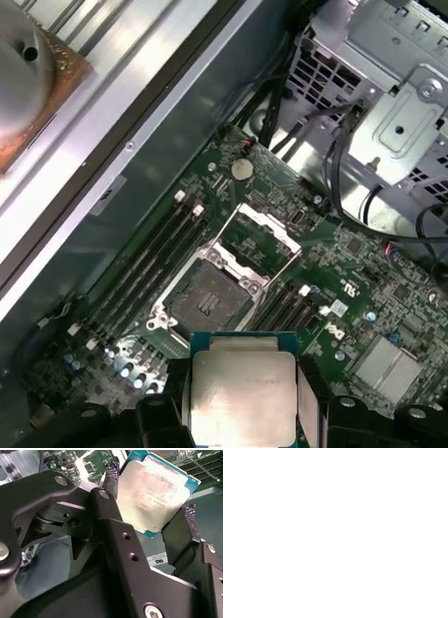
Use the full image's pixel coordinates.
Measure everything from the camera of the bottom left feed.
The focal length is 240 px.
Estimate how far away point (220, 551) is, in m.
0.249
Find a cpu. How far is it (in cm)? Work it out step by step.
Location: (156, 492)
Opposite edges: (119, 476), (177, 510)
Size in the image = √((177 − 119)² + (510 − 476)²) = 67 px
Physical size ≈ 4.1 cm
Distance = focal length × physical size / size in the image = 240 × 4.1 / 67 = 14.7 cm
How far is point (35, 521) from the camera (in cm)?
9.9
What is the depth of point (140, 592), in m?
0.066
